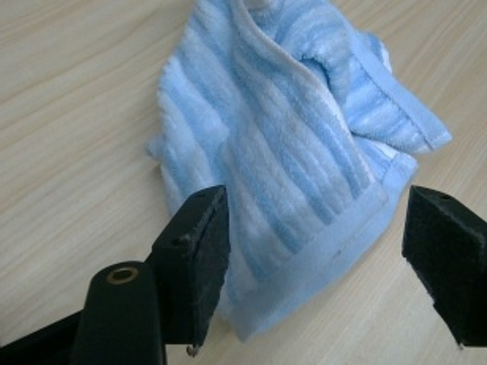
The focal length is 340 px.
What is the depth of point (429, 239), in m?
0.090
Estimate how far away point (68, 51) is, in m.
0.208
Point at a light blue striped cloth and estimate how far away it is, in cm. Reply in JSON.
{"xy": [296, 125], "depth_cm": 14.9}
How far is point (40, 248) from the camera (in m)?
0.168
